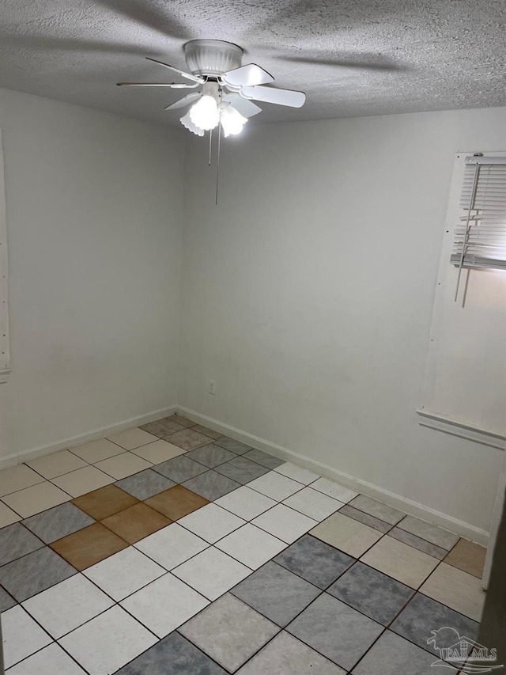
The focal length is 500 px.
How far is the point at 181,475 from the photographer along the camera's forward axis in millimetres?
3393

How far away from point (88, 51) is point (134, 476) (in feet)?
8.13

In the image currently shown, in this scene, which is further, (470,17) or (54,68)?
(54,68)

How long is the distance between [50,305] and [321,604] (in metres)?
2.49

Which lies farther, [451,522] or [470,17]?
[451,522]

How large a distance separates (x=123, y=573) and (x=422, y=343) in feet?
6.75

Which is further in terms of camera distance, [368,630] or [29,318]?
[29,318]

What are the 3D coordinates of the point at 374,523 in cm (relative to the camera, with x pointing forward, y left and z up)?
(300, -73, -112)

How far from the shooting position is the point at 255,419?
3.88 m

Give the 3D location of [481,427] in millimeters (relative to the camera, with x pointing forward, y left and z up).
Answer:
(2785, -1286, -506)

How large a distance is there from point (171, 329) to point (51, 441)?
1.31 metres

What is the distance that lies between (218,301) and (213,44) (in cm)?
223

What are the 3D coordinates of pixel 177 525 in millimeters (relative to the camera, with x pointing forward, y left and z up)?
(2846, 433, -1076)

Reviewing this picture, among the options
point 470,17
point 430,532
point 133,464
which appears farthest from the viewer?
point 133,464

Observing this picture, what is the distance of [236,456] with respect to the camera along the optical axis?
12.2ft

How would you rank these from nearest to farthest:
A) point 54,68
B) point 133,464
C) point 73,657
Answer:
point 73,657 → point 54,68 → point 133,464

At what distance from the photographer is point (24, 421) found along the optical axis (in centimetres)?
338

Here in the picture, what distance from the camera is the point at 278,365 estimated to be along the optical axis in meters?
3.67

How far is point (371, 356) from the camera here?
10.5 ft

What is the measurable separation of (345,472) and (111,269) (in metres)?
2.25

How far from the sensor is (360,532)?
2.90 m

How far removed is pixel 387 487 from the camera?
322 centimetres

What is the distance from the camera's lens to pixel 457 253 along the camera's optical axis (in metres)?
2.77
